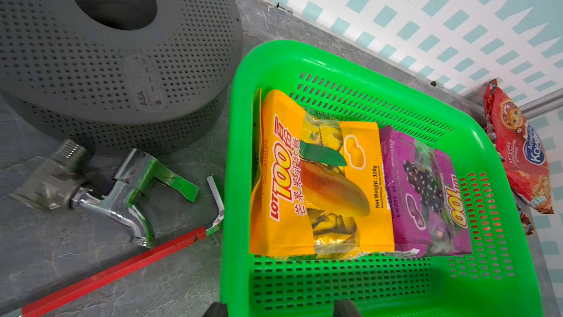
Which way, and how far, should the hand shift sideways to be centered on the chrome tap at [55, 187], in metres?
From here, 0.162 m to the left.

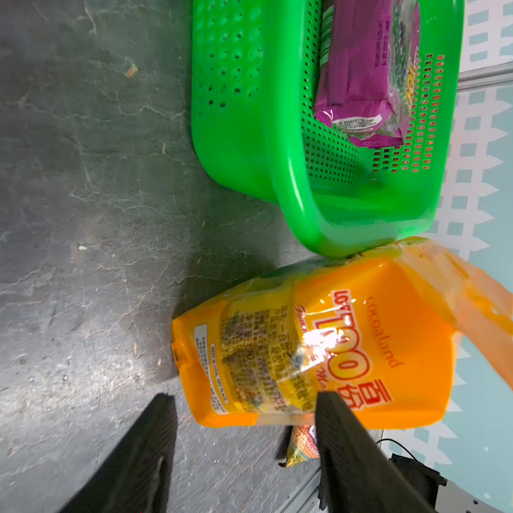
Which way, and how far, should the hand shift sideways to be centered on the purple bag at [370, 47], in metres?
From here, 0.112 m to the right.

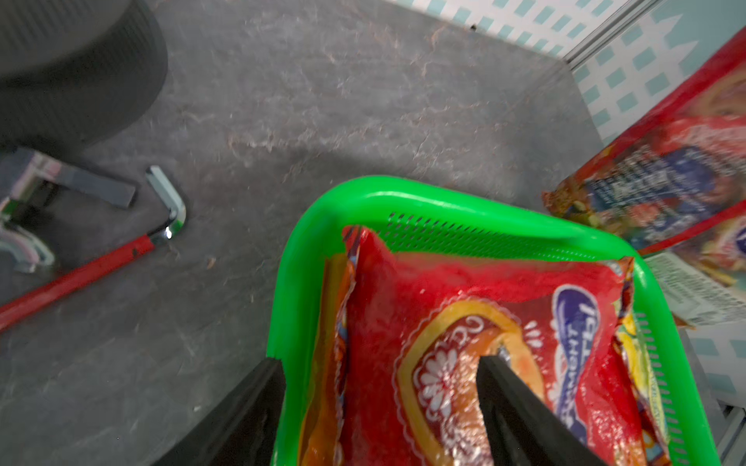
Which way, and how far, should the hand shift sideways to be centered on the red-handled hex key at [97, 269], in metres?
From here, 0.176 m to the left.

